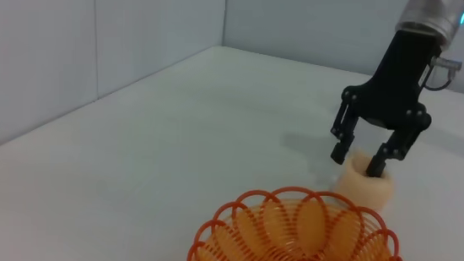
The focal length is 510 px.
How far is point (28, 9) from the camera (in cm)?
50.9
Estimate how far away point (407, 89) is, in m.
0.437
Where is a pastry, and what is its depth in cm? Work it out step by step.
Location: (366, 188)
Edges: (343, 170), (392, 195)
Size in the image = √((392 − 343)² + (195 − 170)²) = 55 px
True size ≈ 4.6 cm
Distance = focal length × true size ÷ size in the image = 510 × 4.6 ÷ 55 = 42.7 cm
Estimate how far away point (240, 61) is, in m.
0.854
